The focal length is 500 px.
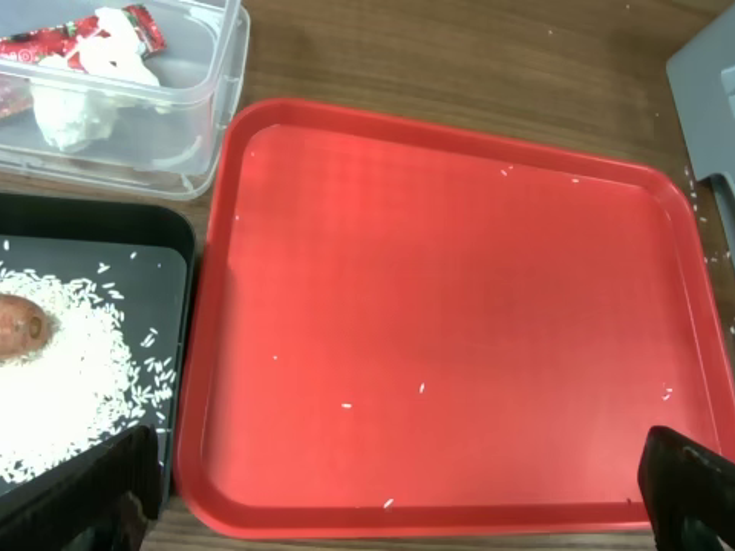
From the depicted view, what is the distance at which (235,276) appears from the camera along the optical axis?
1.106ft

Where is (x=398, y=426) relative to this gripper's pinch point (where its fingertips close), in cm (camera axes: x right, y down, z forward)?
(1.5, 6.4, 22.8)

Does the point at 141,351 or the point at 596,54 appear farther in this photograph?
the point at 596,54

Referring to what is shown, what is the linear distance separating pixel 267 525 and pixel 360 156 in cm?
26.2

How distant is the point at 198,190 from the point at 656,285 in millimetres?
373

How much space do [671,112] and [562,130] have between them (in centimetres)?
14.5

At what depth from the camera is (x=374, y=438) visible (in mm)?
317

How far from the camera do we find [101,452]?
83mm

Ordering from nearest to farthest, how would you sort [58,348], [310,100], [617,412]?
[58,348] < [617,412] < [310,100]

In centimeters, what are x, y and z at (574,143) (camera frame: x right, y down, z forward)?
(19.3, -12.3, 44.8)

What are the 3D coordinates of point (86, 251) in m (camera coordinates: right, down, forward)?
(-0.176, -0.015, 0.324)

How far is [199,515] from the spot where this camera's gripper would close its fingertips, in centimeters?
22.3

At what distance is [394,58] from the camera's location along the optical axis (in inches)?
17.28

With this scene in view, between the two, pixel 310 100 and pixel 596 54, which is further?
pixel 596 54

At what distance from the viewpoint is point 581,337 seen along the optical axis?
1.225 ft

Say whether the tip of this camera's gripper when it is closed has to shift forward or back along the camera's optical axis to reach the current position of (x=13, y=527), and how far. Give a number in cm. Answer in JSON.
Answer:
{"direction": "back", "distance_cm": 3.1}

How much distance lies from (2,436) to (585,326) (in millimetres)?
383

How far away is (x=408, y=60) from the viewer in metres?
0.442

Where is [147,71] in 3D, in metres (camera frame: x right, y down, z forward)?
(-0.150, -0.140, 0.350)

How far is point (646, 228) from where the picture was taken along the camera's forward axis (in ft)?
1.395

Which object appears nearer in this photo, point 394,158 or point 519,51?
point 394,158

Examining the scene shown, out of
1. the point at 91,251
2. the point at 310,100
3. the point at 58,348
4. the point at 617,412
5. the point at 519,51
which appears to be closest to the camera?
the point at 58,348

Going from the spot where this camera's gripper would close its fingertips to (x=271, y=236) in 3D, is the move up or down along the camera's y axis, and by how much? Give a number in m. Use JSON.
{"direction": "up", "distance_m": 0.061}

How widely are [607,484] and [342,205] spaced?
0.275 meters

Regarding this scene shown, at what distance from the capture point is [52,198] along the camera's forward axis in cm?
29.3

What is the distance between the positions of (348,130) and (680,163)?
1.095 ft

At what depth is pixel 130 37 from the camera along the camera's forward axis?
349mm
